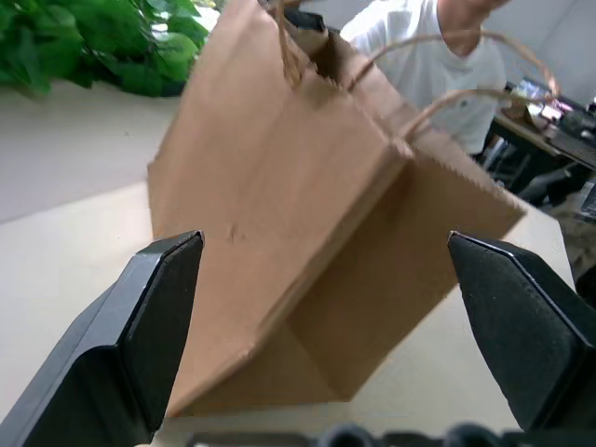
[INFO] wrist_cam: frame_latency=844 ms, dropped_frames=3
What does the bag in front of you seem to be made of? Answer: Brown paper
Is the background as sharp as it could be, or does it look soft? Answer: The background looks somewhat soft and blurry.
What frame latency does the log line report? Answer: 844 ms
Do you think the spot at pixel <494, 318> or the bag at pixel <280, 186> is closer to the camera? Answer: The spot at pixel <494, 318>
What's the z-distance of the spot at pixel <159, 217> from the camera? Answer: About 25.7cm
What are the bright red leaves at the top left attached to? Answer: The leaves there are green, not red.
